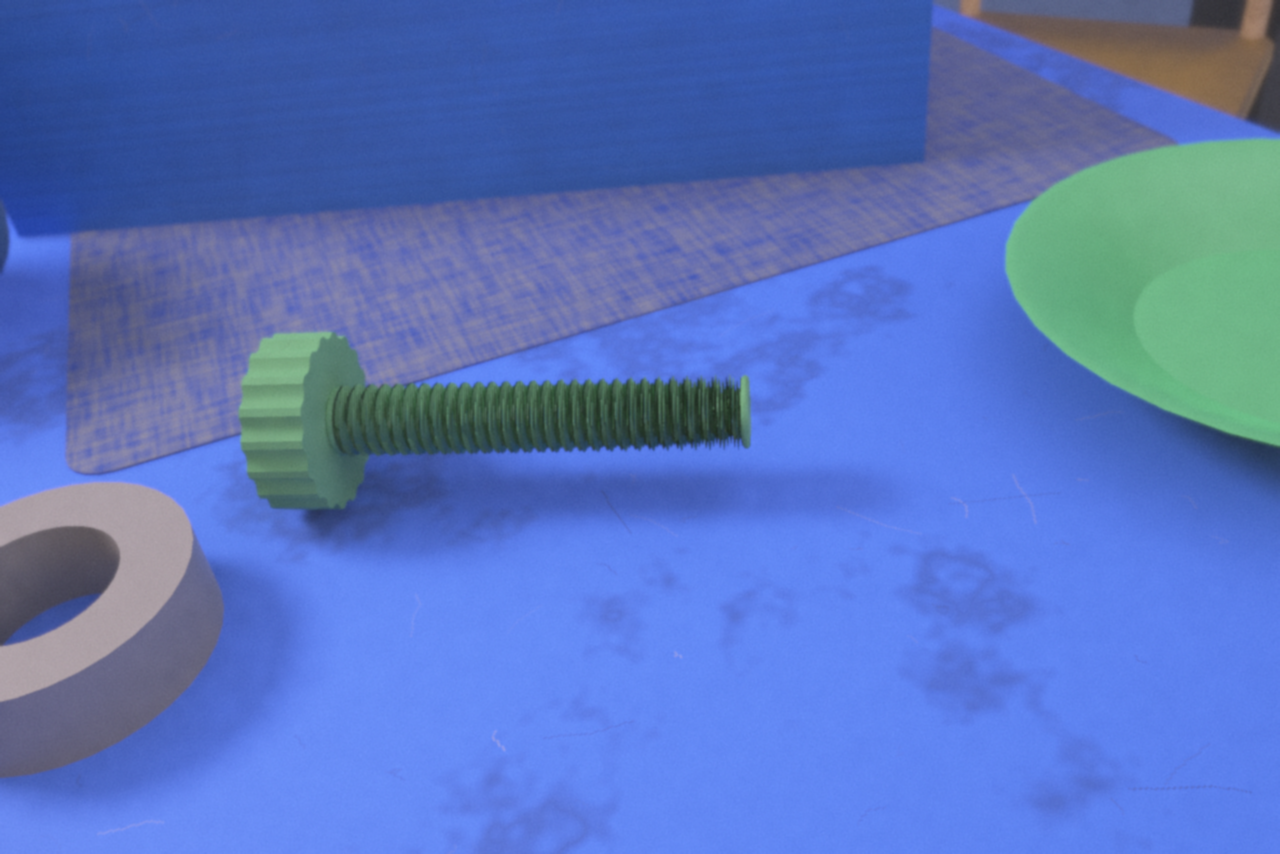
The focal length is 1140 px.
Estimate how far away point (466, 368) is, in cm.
29.4
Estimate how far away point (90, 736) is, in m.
0.203
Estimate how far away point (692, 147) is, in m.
0.360
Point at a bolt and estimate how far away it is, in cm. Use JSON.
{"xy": [341, 422], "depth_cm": 24.1}
